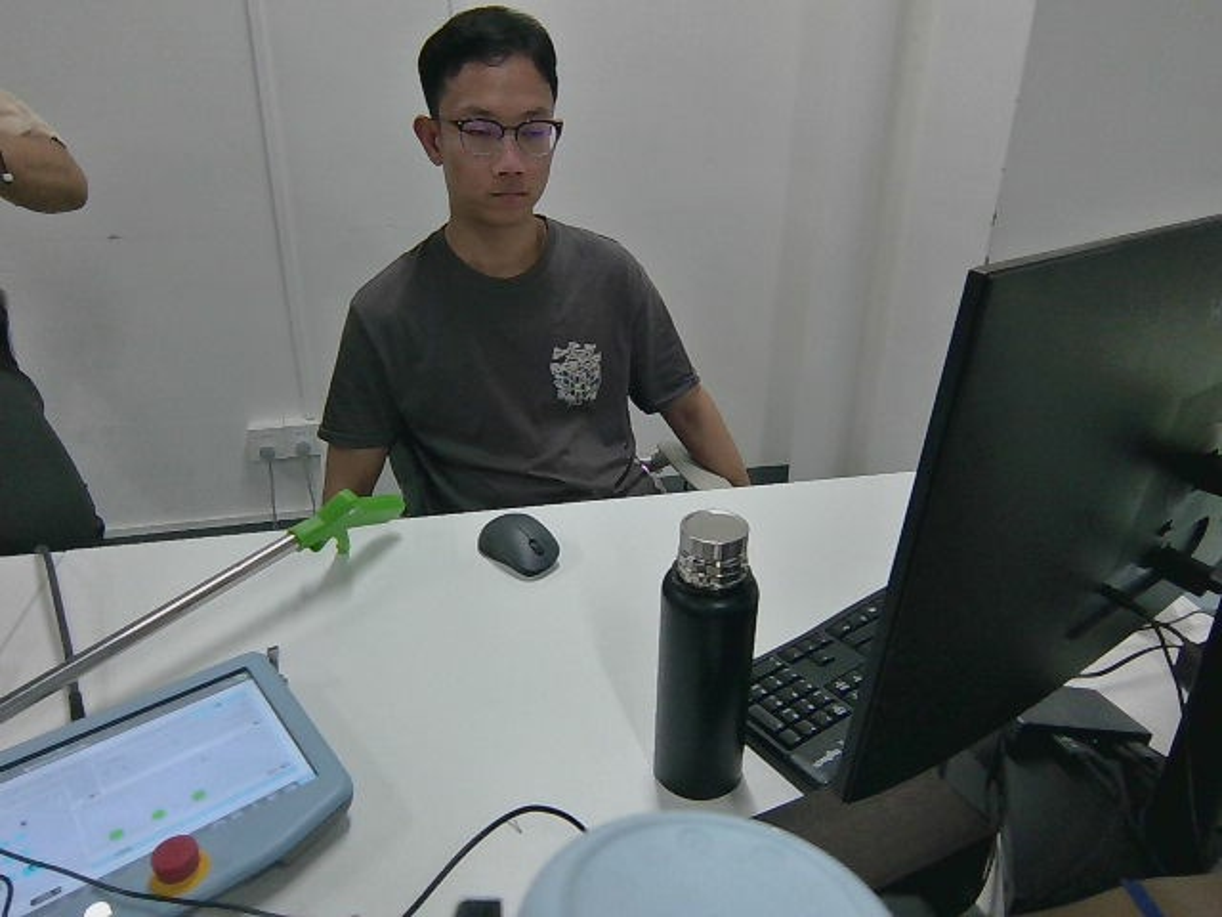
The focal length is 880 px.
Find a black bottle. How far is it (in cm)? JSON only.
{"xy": [711, 593], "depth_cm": 61.1}
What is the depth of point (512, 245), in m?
1.24
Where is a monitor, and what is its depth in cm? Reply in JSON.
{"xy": [1062, 516], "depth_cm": 48.6}
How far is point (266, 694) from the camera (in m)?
0.74
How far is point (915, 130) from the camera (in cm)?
188.8
